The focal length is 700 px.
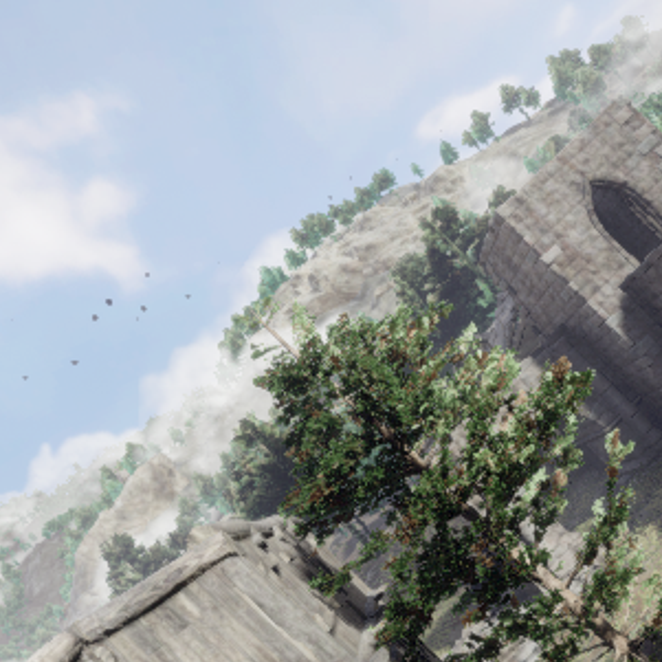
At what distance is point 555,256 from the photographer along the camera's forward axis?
22.9 meters

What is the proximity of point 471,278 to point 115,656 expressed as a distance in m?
53.7

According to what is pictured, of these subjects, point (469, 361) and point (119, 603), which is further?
point (469, 361)

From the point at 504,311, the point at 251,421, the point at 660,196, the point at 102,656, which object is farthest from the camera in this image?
the point at 251,421

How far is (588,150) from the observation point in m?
23.9

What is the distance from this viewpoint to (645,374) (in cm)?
2254

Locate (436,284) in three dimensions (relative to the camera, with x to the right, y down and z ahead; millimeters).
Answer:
(9278, -3600, 61036)

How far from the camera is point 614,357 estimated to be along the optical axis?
77.2 feet

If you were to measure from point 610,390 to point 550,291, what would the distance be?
4.07 m

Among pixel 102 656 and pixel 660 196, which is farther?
pixel 660 196

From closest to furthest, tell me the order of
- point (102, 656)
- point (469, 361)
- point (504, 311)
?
point (102, 656) → point (469, 361) → point (504, 311)

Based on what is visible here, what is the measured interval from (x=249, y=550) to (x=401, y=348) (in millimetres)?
4192

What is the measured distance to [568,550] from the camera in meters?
22.0

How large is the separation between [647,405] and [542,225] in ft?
24.4

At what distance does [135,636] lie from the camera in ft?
30.2

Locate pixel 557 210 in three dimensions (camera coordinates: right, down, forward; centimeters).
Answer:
(751, -382, 2338)

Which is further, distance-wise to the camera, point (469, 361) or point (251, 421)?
point (251, 421)

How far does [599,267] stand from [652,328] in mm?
2622

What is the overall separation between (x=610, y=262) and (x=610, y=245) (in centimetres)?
59

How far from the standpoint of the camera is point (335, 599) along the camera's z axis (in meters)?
12.0

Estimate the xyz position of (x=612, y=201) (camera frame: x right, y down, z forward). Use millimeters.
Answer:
(11171, -4949, 27919)

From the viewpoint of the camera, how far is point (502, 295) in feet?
124

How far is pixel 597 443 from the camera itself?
25.3m
